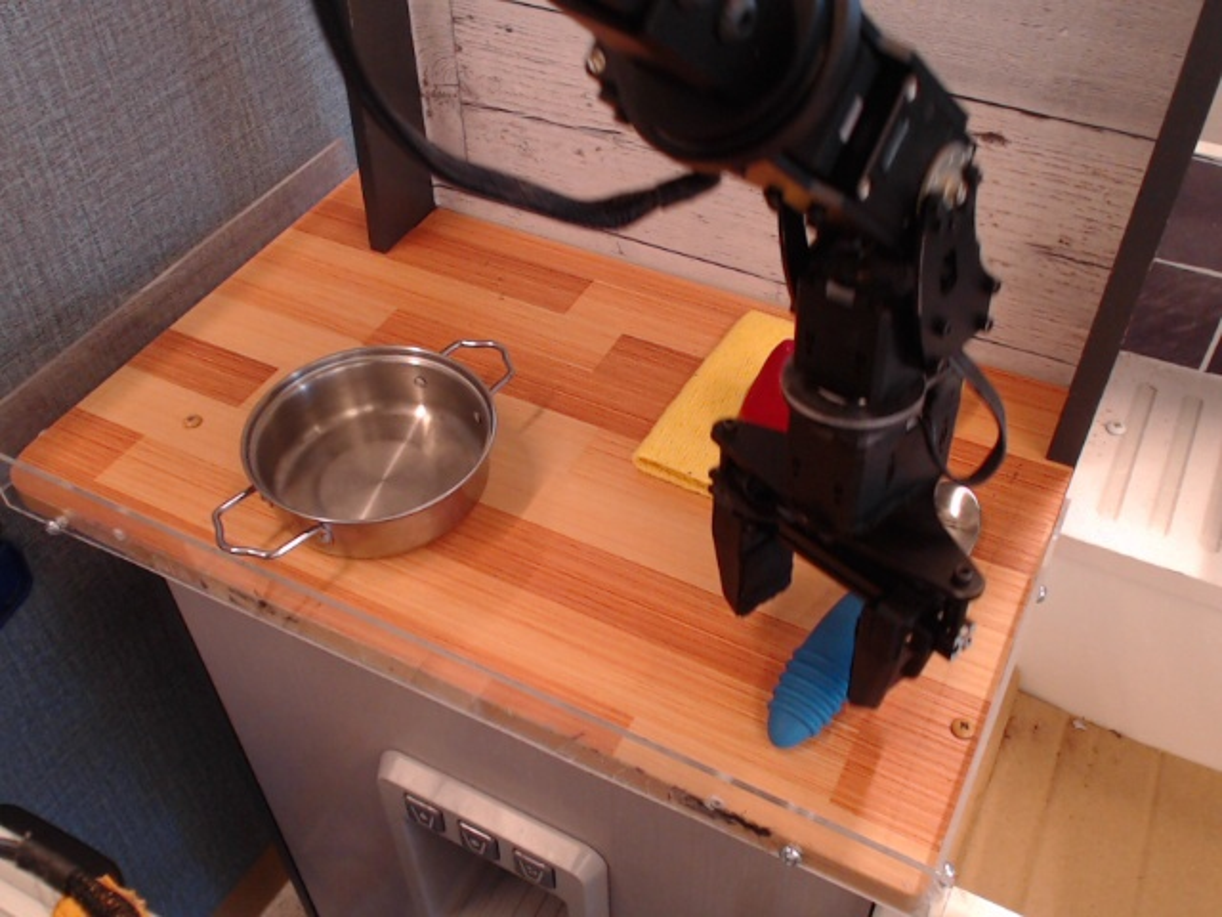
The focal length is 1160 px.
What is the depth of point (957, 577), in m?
0.325
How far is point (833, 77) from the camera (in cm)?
20.9
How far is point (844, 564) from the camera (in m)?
0.358
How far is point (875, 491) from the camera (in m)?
0.336
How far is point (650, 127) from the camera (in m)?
0.229
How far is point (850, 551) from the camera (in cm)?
36.1
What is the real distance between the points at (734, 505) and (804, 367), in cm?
7.0
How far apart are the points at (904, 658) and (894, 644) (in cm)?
0.7
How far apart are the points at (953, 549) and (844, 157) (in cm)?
13.1
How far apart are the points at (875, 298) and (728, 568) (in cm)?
13.2
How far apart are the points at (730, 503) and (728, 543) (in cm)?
1.7
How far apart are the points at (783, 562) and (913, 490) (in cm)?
6.8
